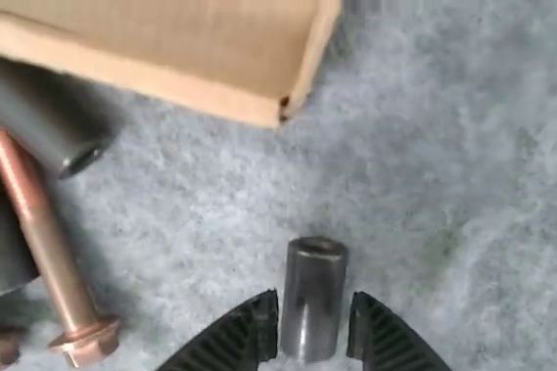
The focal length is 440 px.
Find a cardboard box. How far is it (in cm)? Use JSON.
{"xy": [197, 50], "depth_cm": 12.3}
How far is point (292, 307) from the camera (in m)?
0.126
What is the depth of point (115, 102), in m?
0.132
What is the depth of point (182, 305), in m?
0.149
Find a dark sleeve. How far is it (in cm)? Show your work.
Pixel: (313, 295)
Edge pixels: (282, 297), (342, 302)
Span in pixels = √((342 − 282)² + (302 − 297)²) = 60 px
Physical span ≈ 1.7 cm
Distance = focal length × physical span ÷ span in pixels = 440 × 1.7 ÷ 60 = 12.5 cm
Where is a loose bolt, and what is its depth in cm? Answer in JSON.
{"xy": [49, 255], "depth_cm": 13.4}
